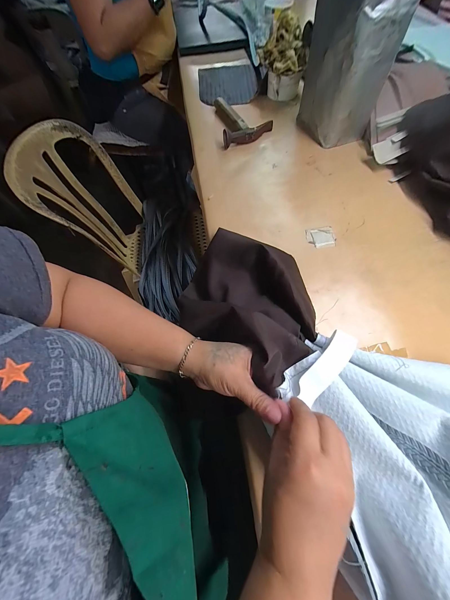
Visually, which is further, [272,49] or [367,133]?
[272,49]

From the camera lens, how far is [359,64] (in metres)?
0.411

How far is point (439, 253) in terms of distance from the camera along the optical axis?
0.387 meters

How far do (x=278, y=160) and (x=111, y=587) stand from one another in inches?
26.10

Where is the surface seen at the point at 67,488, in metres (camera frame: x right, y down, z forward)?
(-0.096, 0.114, 0.137)

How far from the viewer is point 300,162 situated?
0.520m

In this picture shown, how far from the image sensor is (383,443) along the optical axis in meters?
0.220

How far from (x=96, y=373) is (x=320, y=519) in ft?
0.610

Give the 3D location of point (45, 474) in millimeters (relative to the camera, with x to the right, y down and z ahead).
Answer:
(-105, 102, 131)

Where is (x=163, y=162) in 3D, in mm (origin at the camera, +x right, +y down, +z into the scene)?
(-397, -878, 1462)

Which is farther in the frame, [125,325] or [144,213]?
[144,213]

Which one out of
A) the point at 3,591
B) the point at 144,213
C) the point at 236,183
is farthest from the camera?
the point at 144,213

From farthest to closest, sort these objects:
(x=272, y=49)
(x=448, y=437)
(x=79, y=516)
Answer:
(x=272, y=49) > (x=448, y=437) > (x=79, y=516)

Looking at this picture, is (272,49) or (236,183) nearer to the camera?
(236,183)

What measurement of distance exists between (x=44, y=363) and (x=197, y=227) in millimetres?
886

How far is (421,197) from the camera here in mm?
434

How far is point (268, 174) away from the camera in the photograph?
0.511 m

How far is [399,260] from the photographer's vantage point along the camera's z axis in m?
0.389

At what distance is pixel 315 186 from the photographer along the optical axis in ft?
1.573

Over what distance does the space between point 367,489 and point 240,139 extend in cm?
66.1

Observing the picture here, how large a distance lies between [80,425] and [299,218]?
449 mm

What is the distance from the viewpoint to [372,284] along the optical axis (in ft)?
1.222

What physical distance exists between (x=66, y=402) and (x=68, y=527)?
6.8 cm
